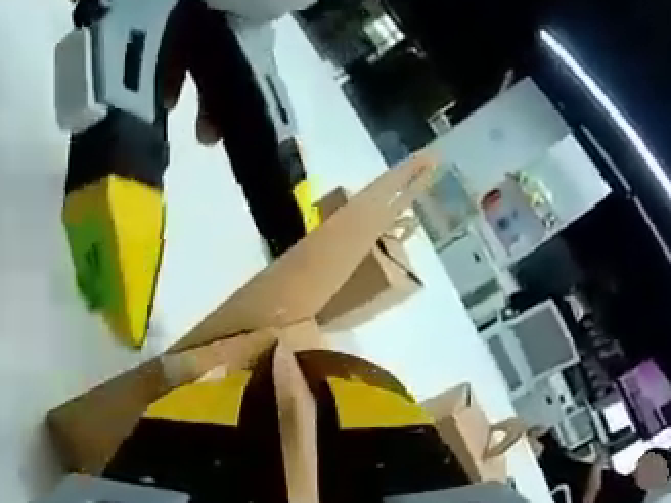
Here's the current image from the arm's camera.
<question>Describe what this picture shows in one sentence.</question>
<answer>A tilted wrist-camera view shows black and yellow gripper fingers at the bottom holding part of a brown cardboard box on a white table, with another gripper at the upper left and a cluttered room in the background.</answer>
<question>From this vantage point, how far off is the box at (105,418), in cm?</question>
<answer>12 cm</answer>
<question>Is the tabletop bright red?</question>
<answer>No, the tabletop is white.</answer>
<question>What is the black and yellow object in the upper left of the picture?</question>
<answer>It is another robot gripper, with black fingers and yellow tips.</answer>
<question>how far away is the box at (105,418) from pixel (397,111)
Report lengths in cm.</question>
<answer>532 cm</answer>
